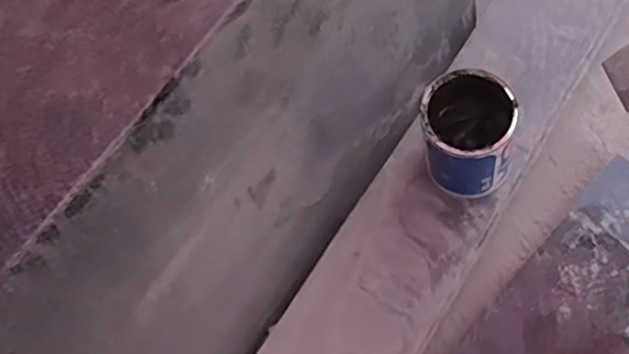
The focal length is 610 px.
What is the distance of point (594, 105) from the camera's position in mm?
792

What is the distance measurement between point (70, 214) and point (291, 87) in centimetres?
20.6

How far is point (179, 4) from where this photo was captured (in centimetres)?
46.5

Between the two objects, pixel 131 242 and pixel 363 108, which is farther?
pixel 363 108

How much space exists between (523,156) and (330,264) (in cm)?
26.4

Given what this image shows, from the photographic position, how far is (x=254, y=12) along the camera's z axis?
0.470 metres

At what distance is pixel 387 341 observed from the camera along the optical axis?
66.5 centimetres

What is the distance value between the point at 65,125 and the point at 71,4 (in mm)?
103

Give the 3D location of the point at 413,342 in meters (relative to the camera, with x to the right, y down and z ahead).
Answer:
(0.108, 0.177, 0.653)

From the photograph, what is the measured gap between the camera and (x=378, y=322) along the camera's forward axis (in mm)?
673

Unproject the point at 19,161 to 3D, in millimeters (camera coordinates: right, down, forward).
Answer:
(-178, -10, 444)

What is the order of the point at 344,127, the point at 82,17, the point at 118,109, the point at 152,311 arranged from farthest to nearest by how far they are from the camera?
1. the point at 344,127
2. the point at 152,311
3. the point at 82,17
4. the point at 118,109

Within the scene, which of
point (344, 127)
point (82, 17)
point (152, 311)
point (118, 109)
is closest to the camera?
point (118, 109)

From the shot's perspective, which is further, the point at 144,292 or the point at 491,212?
the point at 491,212

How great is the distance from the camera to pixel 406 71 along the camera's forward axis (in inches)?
29.27

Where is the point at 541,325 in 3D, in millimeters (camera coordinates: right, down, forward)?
(261, 172, 674)

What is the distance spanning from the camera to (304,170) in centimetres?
65.2

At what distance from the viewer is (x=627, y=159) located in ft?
2.470

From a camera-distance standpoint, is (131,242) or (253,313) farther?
(253,313)

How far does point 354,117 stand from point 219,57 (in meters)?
0.247

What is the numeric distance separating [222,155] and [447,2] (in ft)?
1.306

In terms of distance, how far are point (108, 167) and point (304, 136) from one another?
0.221m

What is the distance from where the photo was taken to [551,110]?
2.400ft
